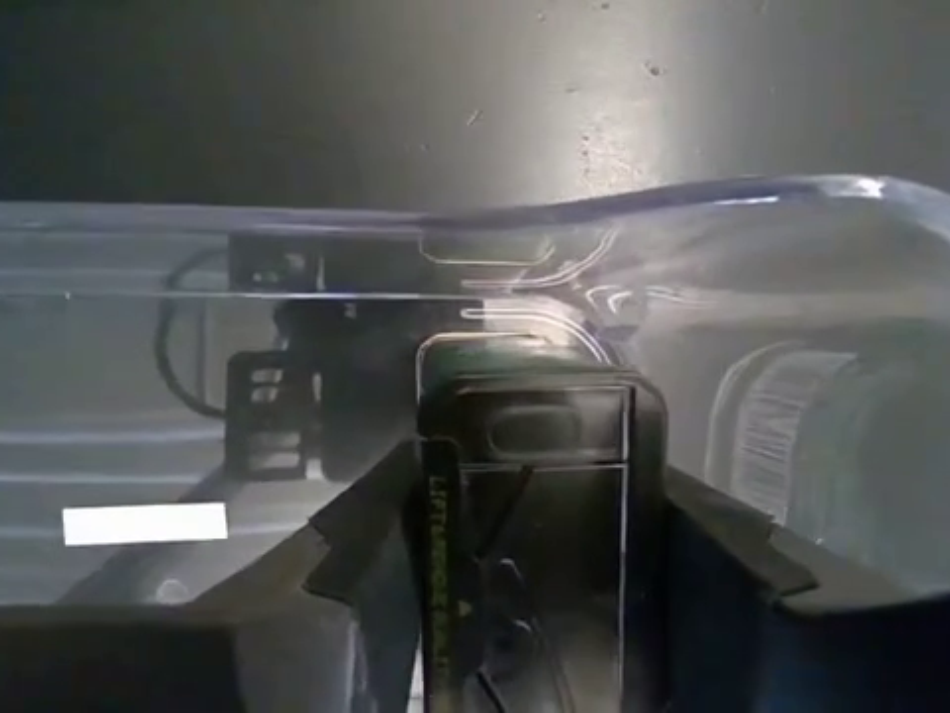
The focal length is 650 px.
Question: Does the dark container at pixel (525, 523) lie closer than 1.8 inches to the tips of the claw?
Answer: Yes.

